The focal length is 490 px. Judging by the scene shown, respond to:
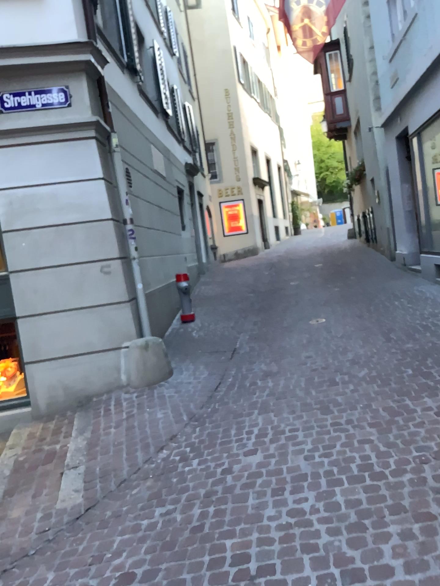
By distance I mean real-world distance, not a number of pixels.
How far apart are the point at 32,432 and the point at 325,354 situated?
2.87 m

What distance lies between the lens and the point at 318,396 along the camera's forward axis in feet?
12.7

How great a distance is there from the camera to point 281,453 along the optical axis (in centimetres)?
309

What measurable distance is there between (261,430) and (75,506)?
4.32ft

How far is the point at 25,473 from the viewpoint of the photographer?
148 inches

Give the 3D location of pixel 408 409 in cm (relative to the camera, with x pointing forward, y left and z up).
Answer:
(328, -125, -82)

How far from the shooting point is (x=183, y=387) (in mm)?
4805

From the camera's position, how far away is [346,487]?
2549mm

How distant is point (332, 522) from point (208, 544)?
0.59m

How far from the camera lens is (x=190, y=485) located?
2980 millimetres

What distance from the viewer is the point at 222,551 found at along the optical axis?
7.41 feet

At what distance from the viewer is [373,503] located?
2.36 meters

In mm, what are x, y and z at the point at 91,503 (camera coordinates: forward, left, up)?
(3088, 796, -1359)

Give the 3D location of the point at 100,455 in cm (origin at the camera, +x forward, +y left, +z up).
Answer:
(370, 88, -127)

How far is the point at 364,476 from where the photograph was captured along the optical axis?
8.58 ft
